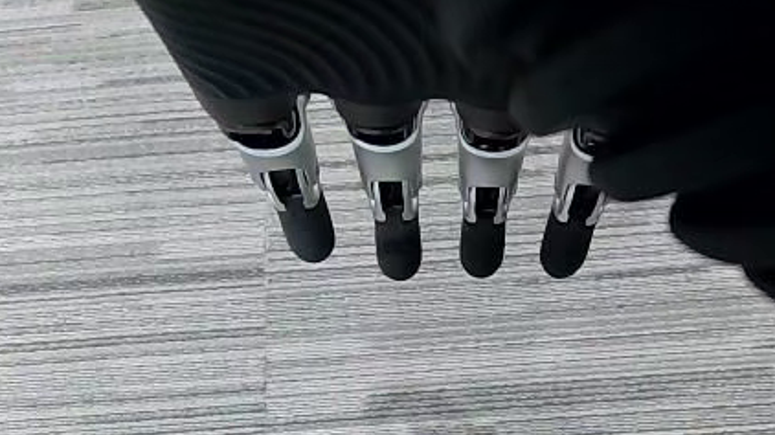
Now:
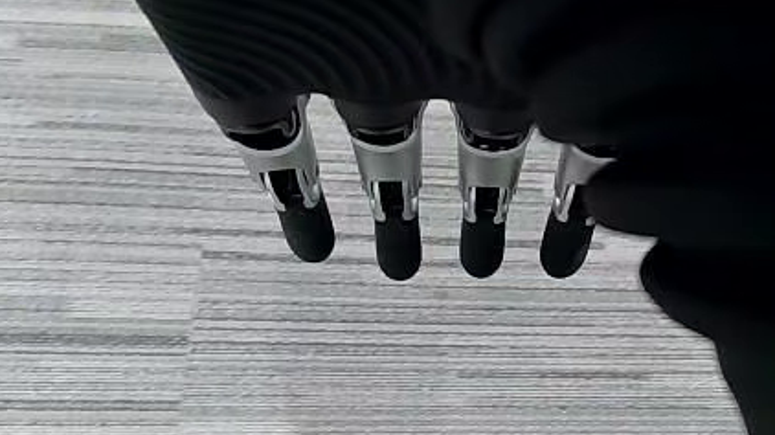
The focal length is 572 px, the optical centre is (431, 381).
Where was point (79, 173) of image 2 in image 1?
[148, 126]
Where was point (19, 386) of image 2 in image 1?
[126, 324]
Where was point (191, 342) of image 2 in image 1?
[267, 273]
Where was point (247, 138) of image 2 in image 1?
on the gripper
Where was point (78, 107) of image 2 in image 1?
[138, 62]
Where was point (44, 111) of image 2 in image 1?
[110, 69]
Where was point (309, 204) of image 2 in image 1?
on the gripper
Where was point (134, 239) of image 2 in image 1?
[206, 182]
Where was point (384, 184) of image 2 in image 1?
on the gripper
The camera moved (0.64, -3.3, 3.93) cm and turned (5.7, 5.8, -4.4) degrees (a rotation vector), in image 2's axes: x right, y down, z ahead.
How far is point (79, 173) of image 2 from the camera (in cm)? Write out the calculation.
Match in image 1: (148, 126)
Lens distortion: small
Corrected for the turn = (148, 126) rotated by (-5.7, -5.8, 4.4) degrees = (105, 157)
Parallax in x = 105 - 79 = 26 px
Pixels from centre = 105 - 431 = -326 px
Depth = (focal length * move right - pixels from centre * move ahead) / parallax = (572 * 0.64 - (-326) * 3.93) / 26 = (366.08 - (-1281.18)) / 26 = 1647.26 / 26 = 63.4 cm
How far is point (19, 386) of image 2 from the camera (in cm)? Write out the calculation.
Match in image 1: (126, 324)
Lens distortion: small
Corrected for the turn = (126, 324) rotated by (-5.7, -5.8, 4.4) degrees = (53, 353)
Parallax in x = 53 - 19 = 34 px
Pixels from centre = 53 - 431 = -378 px
Depth = (focal length * move right - pixels from centre * move ahead) / parallax = (572 * 0.64 - (-378) * 3.93) / 34 = (366.08 - (-1485.54)) / 34 = 1851.62 / 34 = 54.5 cm
